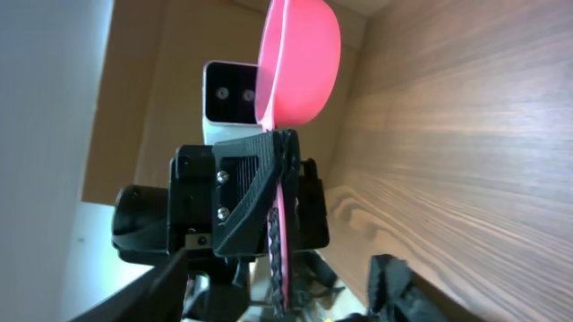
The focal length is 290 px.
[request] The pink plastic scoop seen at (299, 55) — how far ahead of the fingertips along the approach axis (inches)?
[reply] roughly 2.5 inches
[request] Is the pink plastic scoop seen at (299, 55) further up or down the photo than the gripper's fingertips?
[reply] up
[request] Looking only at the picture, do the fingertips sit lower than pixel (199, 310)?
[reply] no
